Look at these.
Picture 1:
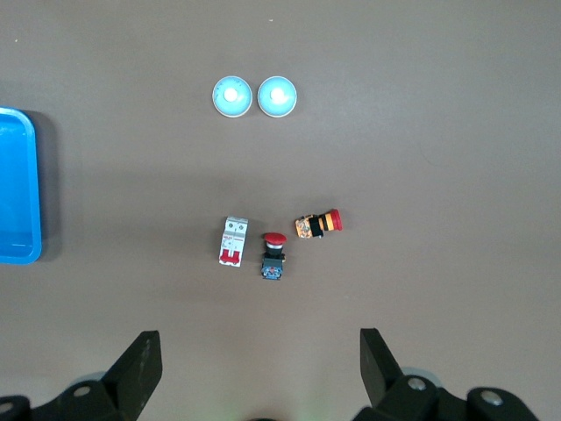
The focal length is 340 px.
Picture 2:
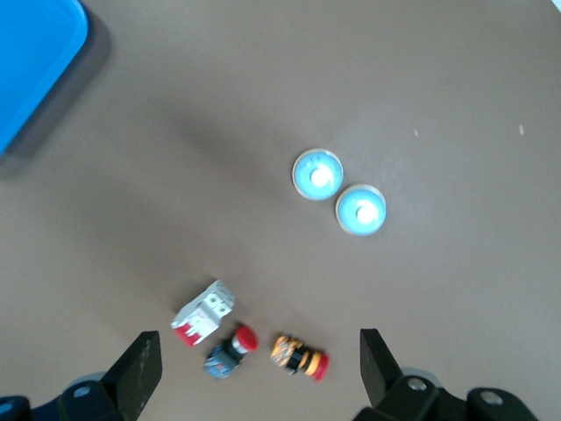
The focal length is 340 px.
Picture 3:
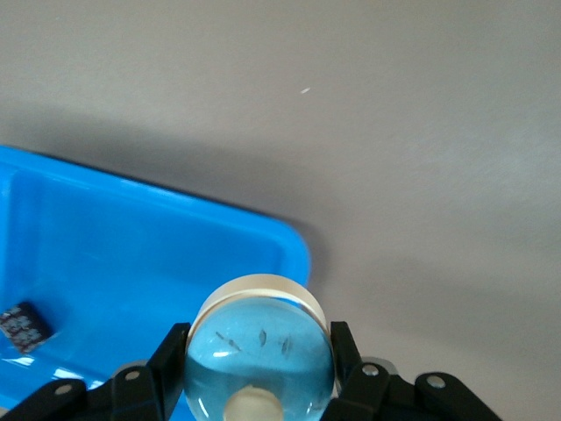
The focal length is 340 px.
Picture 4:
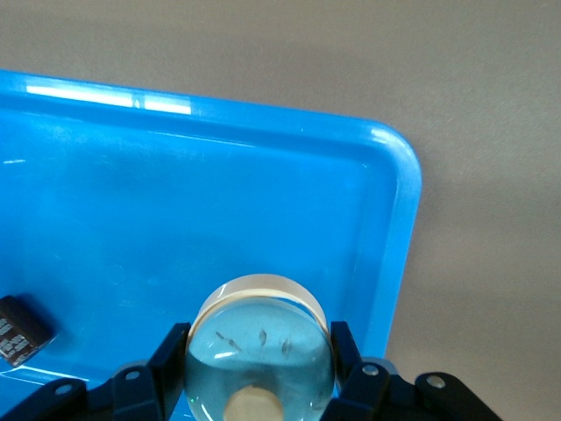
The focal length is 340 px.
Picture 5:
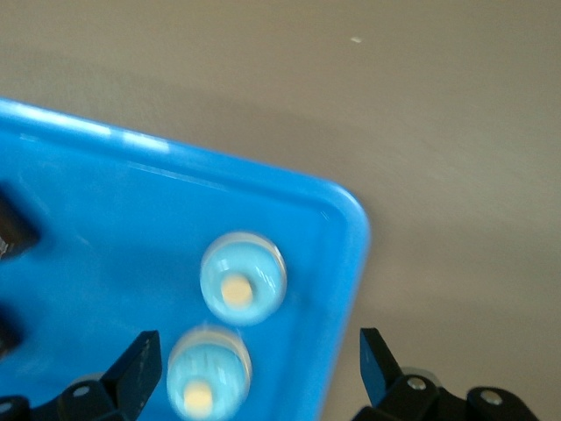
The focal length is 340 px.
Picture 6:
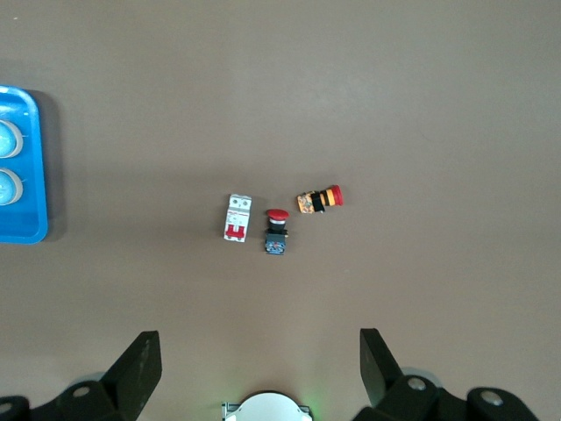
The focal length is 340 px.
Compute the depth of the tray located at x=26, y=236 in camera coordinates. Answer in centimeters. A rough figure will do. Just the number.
59

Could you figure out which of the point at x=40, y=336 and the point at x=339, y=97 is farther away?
point at x=40, y=336

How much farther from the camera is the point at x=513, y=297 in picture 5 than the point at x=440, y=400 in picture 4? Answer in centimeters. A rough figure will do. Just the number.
17

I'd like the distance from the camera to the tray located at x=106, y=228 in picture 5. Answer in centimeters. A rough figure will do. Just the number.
27

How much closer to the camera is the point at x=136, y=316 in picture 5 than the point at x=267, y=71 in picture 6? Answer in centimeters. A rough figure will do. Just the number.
29

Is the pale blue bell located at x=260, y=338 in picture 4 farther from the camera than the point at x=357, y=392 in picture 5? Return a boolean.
False

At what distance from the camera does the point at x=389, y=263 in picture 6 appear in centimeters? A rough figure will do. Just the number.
65

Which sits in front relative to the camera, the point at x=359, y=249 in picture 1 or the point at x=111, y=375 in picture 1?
point at x=111, y=375 in picture 1

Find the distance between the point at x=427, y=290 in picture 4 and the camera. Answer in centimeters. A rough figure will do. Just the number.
23

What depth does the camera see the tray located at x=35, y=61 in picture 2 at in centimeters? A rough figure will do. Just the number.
43

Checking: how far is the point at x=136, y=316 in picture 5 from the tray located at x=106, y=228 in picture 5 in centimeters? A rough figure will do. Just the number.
7

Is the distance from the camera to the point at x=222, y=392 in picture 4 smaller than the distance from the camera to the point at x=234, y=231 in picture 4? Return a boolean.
True

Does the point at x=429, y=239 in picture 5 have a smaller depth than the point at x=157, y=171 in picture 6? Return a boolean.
True

